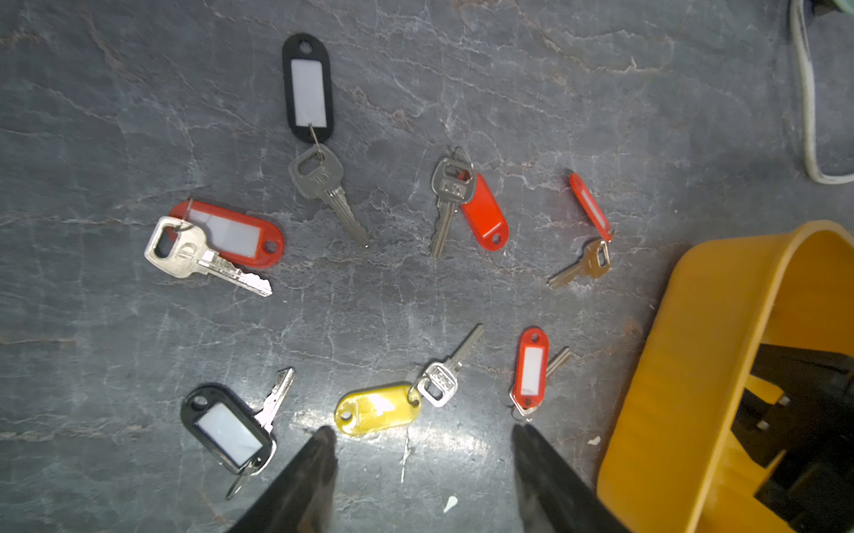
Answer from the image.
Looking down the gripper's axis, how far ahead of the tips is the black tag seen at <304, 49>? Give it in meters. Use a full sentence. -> The axial distance from the jaws to the black tag seen at <304, 49> is 0.116 m.
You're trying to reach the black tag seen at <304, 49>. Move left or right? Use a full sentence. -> From the hand's current position, the black tag seen at <304, 49> is to the left.
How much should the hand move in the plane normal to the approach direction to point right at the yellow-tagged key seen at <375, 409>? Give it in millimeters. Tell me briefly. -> It's 28 mm left and 55 mm down.
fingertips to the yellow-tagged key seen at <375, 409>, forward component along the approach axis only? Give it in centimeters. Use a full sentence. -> The yellow-tagged key seen at <375, 409> lies ahead of the gripper tips, along the gripper axis, by 5.4 cm.
